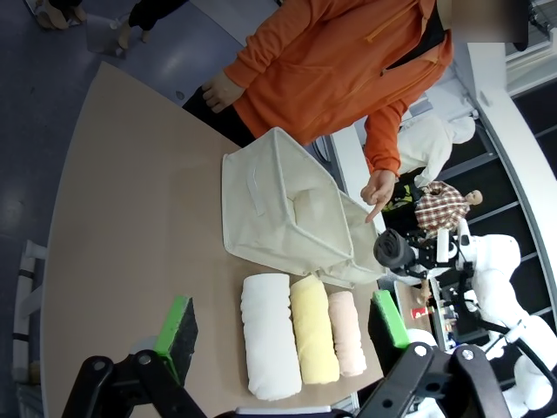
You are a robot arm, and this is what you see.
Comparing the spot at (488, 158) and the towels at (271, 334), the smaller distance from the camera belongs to the towels at (271, 334).
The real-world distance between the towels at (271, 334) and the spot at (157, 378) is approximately 412 millimetres.
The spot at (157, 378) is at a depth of 85 millimetres.
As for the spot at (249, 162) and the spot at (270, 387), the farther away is the spot at (249, 162).
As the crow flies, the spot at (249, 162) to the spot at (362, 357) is 536 millimetres.
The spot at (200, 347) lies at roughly 421 millimetres from the camera.
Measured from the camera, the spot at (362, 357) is 706 millimetres away.
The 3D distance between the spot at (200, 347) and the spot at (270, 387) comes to 123 millimetres.
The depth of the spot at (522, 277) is 3390 millimetres.
